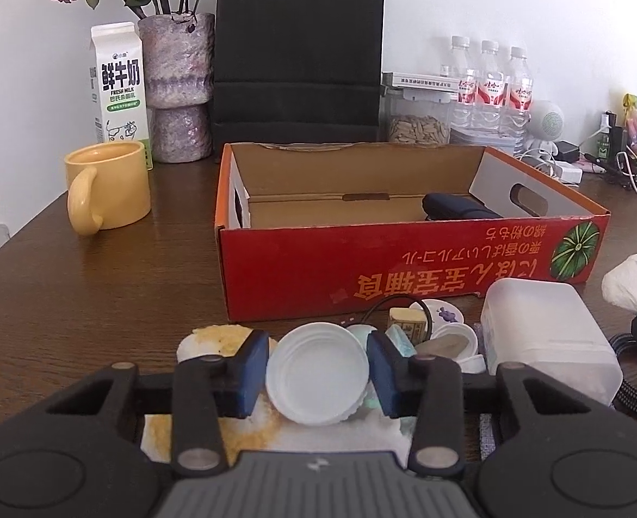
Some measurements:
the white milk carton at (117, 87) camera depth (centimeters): 48.9
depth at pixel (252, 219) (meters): 0.419
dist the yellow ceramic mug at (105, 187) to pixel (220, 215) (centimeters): 19.9
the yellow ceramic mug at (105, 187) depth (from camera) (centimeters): 36.8
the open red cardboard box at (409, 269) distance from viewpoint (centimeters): 26.9
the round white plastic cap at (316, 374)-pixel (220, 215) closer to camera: round white plastic cap at (316, 374)
